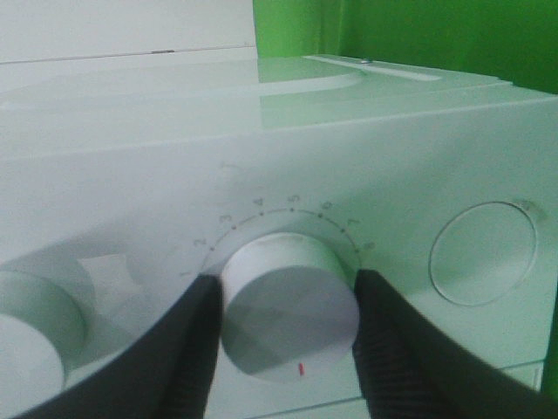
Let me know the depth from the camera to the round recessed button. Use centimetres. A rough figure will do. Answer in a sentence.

The round recessed button is at a depth of 13 cm.

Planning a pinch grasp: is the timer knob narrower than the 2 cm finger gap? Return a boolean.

false

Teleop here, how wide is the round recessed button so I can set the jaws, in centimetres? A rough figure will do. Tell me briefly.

The round recessed button measures 3 cm across.

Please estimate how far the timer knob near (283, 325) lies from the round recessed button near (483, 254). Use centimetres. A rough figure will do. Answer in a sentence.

The timer knob and the round recessed button are 7 cm apart.

